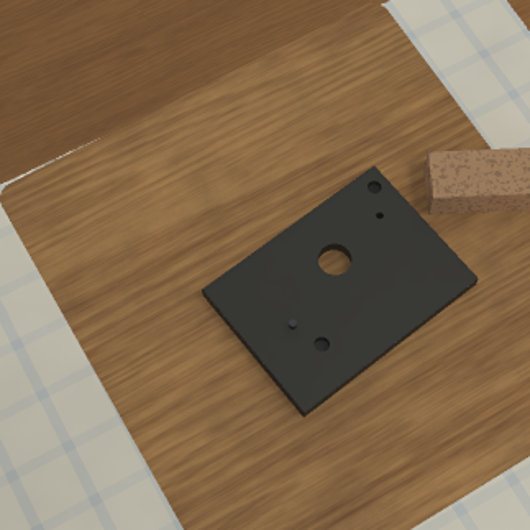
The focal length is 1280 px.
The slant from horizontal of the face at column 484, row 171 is 0 deg.
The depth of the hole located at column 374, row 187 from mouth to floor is 0.007m.
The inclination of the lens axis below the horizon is 67 deg.
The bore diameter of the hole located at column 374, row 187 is 0.011m.
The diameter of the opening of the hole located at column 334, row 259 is 0.026m.
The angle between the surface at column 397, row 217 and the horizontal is 0 deg.
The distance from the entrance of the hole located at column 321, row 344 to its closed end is 0.008m.
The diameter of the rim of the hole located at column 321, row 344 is 0.012m.
